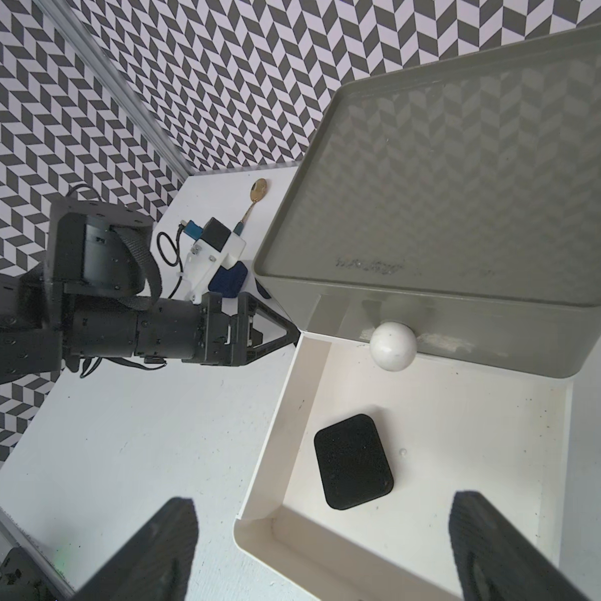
(1) If a printed copy of the photo were rotated by 180 degrees once, where would the box at (478, 422) be, right or left?
Solution: left
(2) From the camera's view, if the gripper moved a little rightward, would the space between it and the white knob at (391, 341) get smaller or larger?
Solution: smaller
